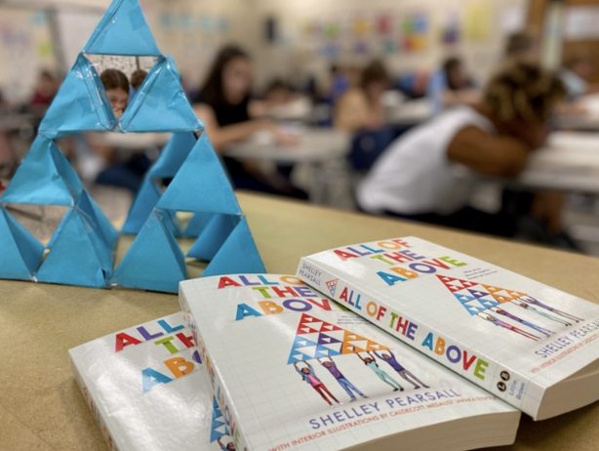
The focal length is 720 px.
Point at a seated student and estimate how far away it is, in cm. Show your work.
Pixel: (462, 150)
Edge pixels: (375, 213), (560, 82)
Span in pixels = √((560 − 375)² + (213 − 82)²) = 227 px
True span ≈ 75.0 cm
Distance from the camera = focal length × true span ÷ span in pixels = 720 × 75.0 ÷ 227 = 237.9 cm
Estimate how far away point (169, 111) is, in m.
1.17
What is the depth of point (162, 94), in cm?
117.0
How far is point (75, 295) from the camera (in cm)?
120.0
